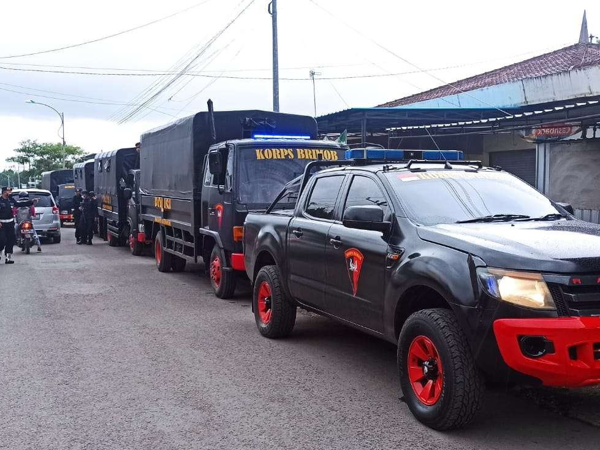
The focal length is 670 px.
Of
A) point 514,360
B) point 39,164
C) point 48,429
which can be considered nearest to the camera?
point 514,360

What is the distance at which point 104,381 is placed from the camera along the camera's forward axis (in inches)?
227

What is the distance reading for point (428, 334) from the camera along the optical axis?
444 cm

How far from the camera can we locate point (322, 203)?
6.44 meters

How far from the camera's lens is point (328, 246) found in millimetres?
5967

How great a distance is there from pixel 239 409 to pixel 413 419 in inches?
50.5

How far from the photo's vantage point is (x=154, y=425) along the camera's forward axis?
15.4 feet

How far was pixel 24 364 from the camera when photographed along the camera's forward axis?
636 cm

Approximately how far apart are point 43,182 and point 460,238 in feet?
129

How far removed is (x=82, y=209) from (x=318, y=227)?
16.4 metres

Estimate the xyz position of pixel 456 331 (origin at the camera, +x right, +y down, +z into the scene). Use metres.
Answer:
(1.01, 0.69, 4.27)

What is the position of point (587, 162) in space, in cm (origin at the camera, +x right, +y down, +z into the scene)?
(644, -139, 1465)

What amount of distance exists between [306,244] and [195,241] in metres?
5.08

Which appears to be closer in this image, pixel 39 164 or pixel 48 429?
pixel 48 429

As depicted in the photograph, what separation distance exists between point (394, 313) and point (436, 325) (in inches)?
24.8

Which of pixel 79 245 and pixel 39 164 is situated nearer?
pixel 79 245

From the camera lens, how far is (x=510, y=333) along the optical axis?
390 cm

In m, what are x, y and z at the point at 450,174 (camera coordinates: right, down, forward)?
(1.31, -0.44, 5.77)

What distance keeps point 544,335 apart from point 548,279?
0.33 m

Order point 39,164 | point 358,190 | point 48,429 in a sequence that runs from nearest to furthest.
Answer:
point 48,429 → point 358,190 → point 39,164

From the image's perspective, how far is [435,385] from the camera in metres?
4.52

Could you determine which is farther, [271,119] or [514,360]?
[271,119]

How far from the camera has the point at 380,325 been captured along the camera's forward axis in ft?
17.0
